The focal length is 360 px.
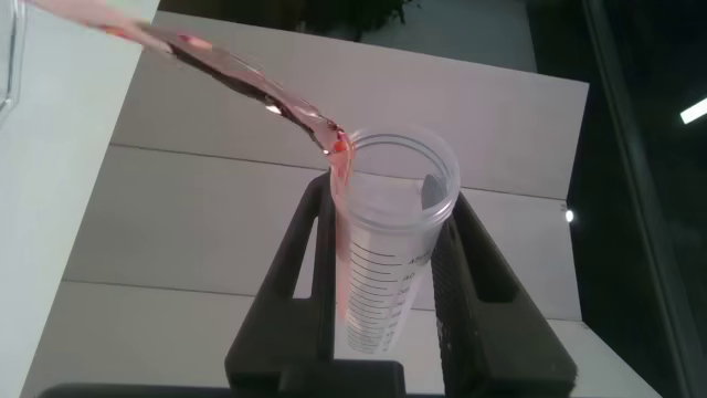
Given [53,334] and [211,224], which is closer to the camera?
[53,334]

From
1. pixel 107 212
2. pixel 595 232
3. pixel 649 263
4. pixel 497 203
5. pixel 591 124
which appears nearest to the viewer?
pixel 107 212

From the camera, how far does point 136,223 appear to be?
971mm

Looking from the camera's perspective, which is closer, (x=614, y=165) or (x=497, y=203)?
(x=497, y=203)

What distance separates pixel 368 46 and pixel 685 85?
11.117 ft

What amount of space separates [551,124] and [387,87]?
1.962 feet

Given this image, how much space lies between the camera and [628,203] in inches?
118.34

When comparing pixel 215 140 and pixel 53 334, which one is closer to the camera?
pixel 53 334

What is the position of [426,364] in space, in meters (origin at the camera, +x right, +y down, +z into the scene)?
(0.180, 0.384, 0.850)

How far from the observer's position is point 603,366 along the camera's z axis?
965 mm

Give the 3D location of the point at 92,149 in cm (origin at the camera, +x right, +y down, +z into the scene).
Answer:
(-20.4, -4.2, 27.9)

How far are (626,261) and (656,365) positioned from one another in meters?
0.775

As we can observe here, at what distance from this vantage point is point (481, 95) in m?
1.169

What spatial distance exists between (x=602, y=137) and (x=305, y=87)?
11.271 ft

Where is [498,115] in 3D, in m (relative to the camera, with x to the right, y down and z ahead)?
(0.491, -0.290, 1.188)

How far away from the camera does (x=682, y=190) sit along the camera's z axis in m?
2.839

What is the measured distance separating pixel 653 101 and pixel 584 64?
82.4cm

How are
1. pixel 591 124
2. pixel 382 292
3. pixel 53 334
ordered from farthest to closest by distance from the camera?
pixel 591 124 > pixel 53 334 > pixel 382 292

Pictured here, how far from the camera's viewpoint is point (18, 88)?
0.207 metres

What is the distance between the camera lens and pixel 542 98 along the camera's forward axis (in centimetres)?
121.0

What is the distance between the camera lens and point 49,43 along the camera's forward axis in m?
0.227

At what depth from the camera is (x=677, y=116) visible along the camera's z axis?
2986 millimetres

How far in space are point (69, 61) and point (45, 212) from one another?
105 millimetres
